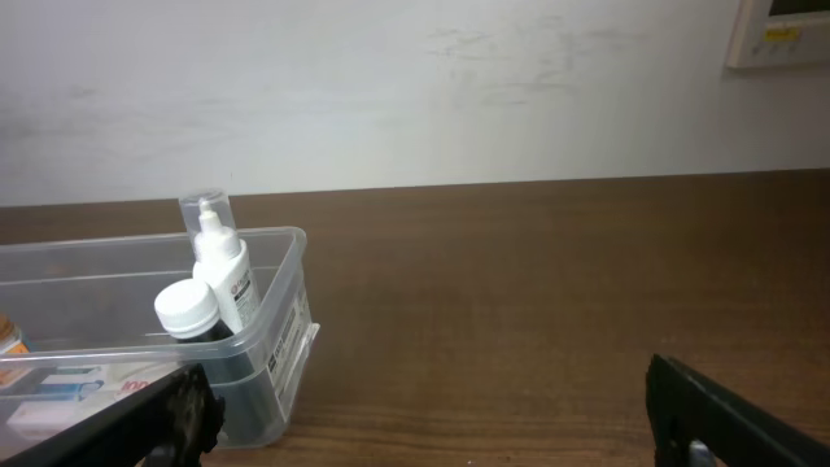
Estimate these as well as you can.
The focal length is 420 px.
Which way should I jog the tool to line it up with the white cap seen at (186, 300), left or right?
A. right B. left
B. left
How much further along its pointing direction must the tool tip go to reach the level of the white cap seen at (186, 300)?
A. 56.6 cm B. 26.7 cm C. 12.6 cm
C. 12.6 cm
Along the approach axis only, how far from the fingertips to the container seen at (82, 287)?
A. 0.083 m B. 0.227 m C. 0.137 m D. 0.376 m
B. 0.227 m
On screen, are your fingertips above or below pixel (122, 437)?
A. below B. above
B. above
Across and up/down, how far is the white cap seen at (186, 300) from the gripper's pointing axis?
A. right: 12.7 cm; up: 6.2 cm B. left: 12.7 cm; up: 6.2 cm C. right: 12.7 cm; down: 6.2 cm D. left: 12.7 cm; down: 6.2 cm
D. left: 12.7 cm; down: 6.2 cm
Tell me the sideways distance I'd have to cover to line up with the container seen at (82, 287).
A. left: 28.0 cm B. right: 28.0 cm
A. left: 28.0 cm
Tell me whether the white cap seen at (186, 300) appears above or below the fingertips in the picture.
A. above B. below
A. above
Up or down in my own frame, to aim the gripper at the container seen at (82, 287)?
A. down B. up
A. down
